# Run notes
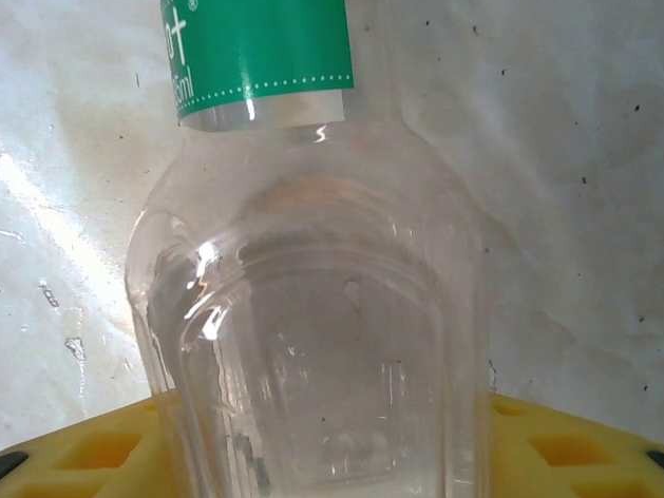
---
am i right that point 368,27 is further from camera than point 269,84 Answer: Yes.
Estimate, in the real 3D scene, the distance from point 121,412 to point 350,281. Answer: 6.5 centimetres or so.
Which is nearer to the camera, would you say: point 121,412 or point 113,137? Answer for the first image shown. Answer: Point 121,412, by the look of it.
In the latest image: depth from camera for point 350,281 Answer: Somewhere near 11.8 centimetres.
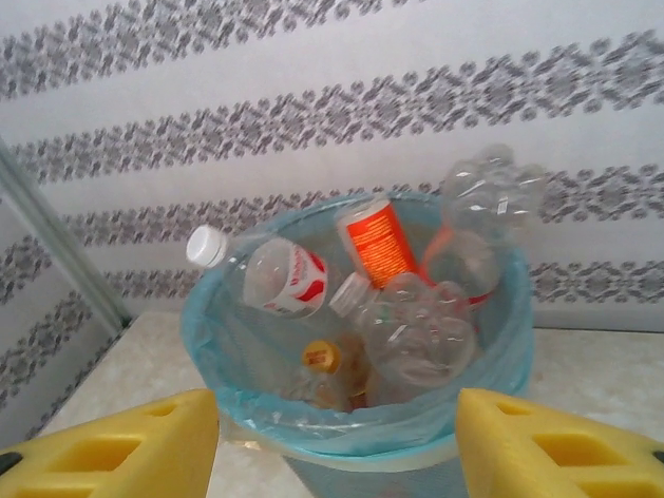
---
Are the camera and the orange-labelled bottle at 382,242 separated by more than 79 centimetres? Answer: No.
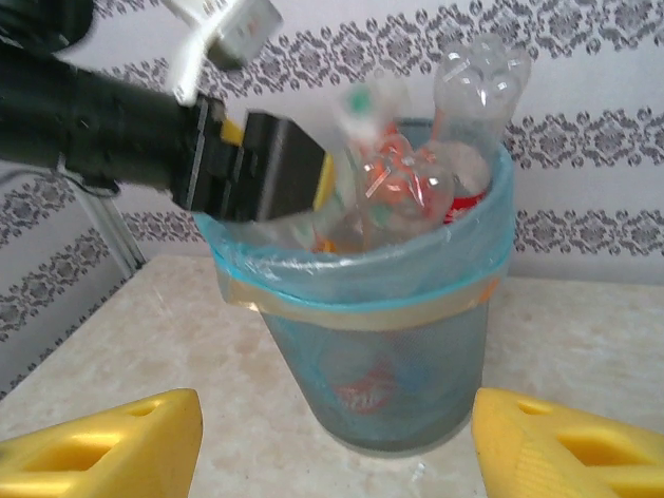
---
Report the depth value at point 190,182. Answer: 22.8 centimetres.
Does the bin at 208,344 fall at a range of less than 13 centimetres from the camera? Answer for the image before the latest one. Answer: No.
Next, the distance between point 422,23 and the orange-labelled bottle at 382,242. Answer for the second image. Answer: Somewhere around 22.6 centimetres.
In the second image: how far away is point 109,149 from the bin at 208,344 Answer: It comes to 44.7 centimetres.
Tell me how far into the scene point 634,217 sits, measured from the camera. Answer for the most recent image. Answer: Roughly 52.9 centimetres.
